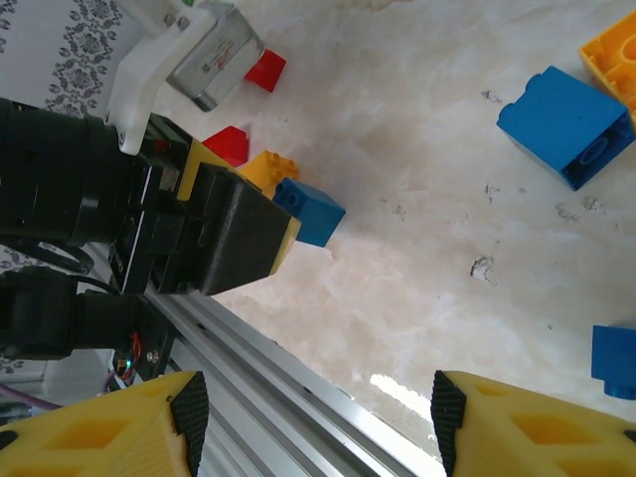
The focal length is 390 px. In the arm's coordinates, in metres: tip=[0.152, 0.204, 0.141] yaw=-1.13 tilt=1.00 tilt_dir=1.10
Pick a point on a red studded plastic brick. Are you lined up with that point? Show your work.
Red studded plastic brick: pixel (265, 72)
Where the gripper would land if lowered vertically: (511, 371)
Gap right in the picture ≈ -0.170 m
Gap up in the picture ≈ 0.255 m
Picture right, in the arm's axes = (cos(yaw), sin(yaw)) = (cos(-1.13), sin(-1.13)) = (0.427, -0.904)
Picture up, in the arm's axes = (-sin(yaw), cos(yaw)) = (0.904, 0.427)
Move = gap right * picture right + gap up * picture up = -0.170 * (0.427, -0.904) + 0.255 * (0.904, 0.427) = (0.158, 0.263) m
Goal = tip + move = (0.152, 0.204) + (0.158, 0.263) = (0.310, 0.467) m
Distance to move = sqrt(0.158^2 + 0.263^2) = 0.307 m
Lined up (within 0.02 m)? 0.307 >= 0.02, so no
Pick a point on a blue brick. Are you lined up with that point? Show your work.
Blue brick: pixel (563, 121)
Where the gripper would land if lowered vertically: (511, 371)
Gap right in the picture ≈ 0.046 m
Gap up in the picture ≈ 0.100 m
Picture right, in the arm's axes = (cos(yaw), sin(yaw)) = (cos(-1.13), sin(-1.13)) = (0.427, -0.904)
Picture up, in the arm's axes = (-sin(yaw), cos(yaw)) = (0.904, 0.427)
Move = gap right * picture right + gap up * picture up = 0.046 * (0.427, -0.904) + 0.100 * (0.904, 0.427) = (0.110, 0.001) m
Goal = tip + move = (0.152, 0.204) + (0.110, 0.001) = (0.262, 0.205) m
Distance to move = sqrt(0.110^2 + 0.001^2) = 0.110 m
Lined up (within 0.02 m)? 0.110 >= 0.02, so no
